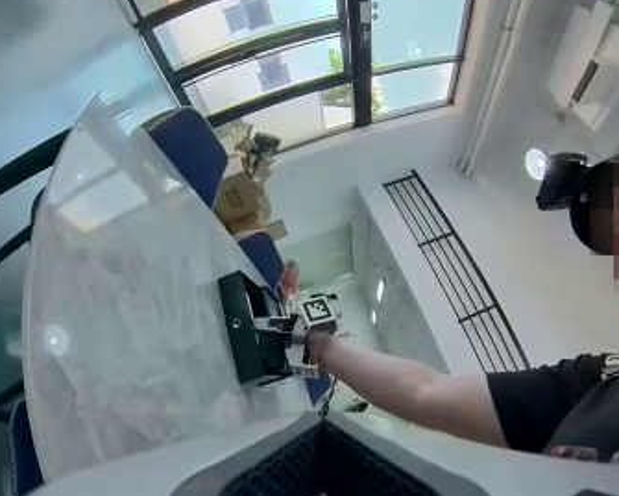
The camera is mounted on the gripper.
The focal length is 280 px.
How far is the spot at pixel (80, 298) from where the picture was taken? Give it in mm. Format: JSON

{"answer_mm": 212}

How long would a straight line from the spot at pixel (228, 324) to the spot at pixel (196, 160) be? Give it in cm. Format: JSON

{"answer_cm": 40.6}

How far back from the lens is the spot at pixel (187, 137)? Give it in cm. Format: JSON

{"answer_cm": 60.3}

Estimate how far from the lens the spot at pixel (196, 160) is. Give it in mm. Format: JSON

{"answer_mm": 659}

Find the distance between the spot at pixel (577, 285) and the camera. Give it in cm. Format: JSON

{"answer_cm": 355.7}

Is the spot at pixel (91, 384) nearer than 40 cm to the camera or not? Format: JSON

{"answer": true}

